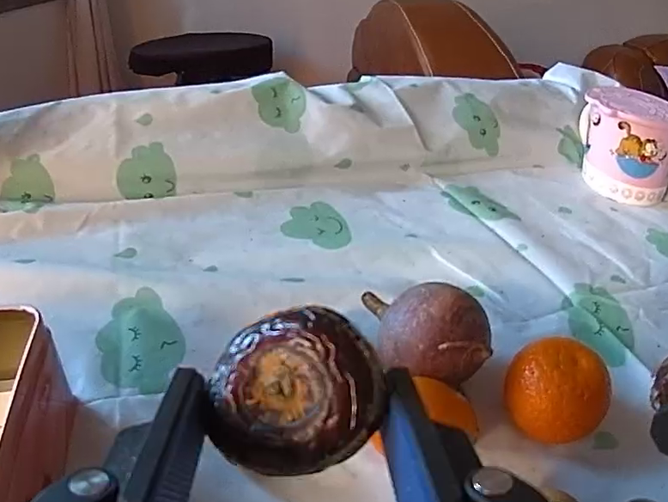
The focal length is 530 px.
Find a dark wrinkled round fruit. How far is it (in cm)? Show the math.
Location: (298, 392)
Endpoints: (207, 431), (376, 356)
Span in the image = sqrt((376 - 207)^2 + (431 - 356)^2) = 185 px
Real span: about 4.0 cm
Depth = focal length * real span / span in the image = 530 * 4.0 / 185 = 11.5 cm
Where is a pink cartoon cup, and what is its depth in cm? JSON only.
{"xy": [632, 132], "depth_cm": 35.8}
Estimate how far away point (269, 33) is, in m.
2.372
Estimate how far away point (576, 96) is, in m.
0.485
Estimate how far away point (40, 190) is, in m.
0.354
